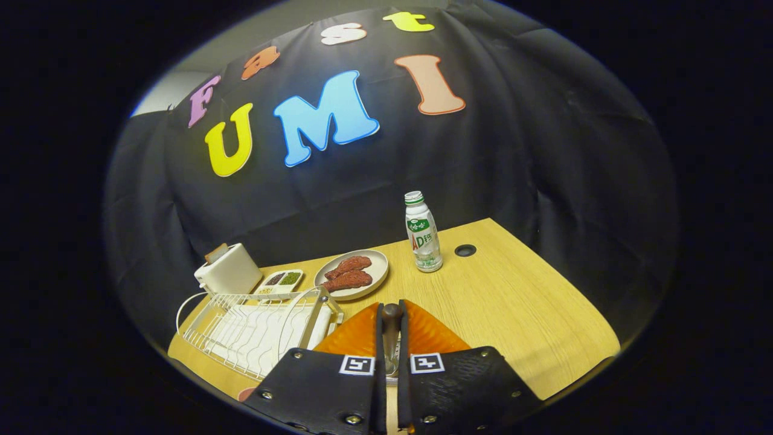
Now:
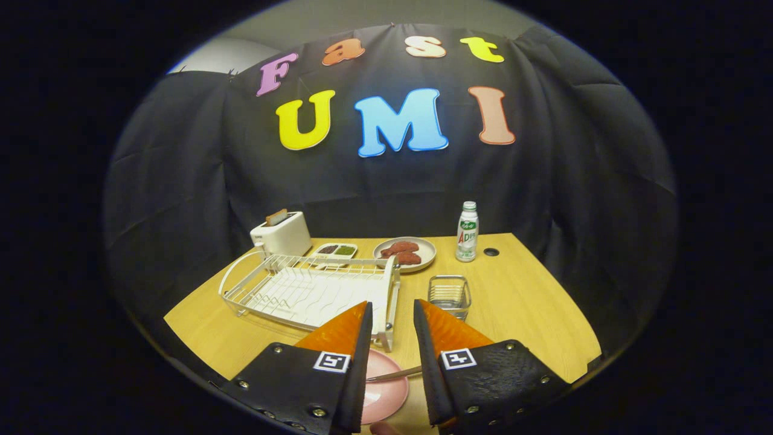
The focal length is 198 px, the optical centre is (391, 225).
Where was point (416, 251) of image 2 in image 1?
[367, 268]
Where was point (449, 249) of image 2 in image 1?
[408, 257]
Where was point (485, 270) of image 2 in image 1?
[457, 279]
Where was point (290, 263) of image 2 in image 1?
[237, 300]
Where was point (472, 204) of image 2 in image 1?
[415, 195]
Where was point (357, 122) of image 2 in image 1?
[279, 130]
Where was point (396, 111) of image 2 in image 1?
[315, 106]
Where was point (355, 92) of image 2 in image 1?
[273, 98]
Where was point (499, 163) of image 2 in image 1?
[451, 136]
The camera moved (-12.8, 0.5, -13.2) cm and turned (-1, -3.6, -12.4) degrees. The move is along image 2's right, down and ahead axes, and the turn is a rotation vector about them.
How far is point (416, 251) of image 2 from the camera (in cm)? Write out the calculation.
Match in image 1: (367, 268)
Lens distortion: small
Corrected for the turn = (367, 268) rotated by (1, 3.6, 12.4) degrees = (371, 259)
Parallax in x = 371 - 416 = -45 px
Pixels from centre = 371 - 391 = -20 px
Depth = (focal length · move right - pixels from centre · move ahead) / parallax = (198 · (-12.8) - (-20) · (-13.2)) / (-45) = (-2534.4 - 264) / (-45) = -2798.4 / (-45) = 62.2 cm
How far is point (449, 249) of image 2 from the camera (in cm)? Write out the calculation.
Match in image 1: (408, 257)
Lens distortion: small
Corrected for the turn = (408, 257) rotated by (1, 3.6, 12.4) degrees = (414, 258)
Parallax in x = 414 - 449 = -35 px
Pixels from centre = 414 - 391 = 23 px
Depth = (focal length · move right - pixels from centre · move ahead) / parallax = (198 · (-12.8) - 23 · (-13.2)) / (-35) = (-2534.4 - (-303.6)) / (-35) = -2230.8 / (-35) = 63.7 cm
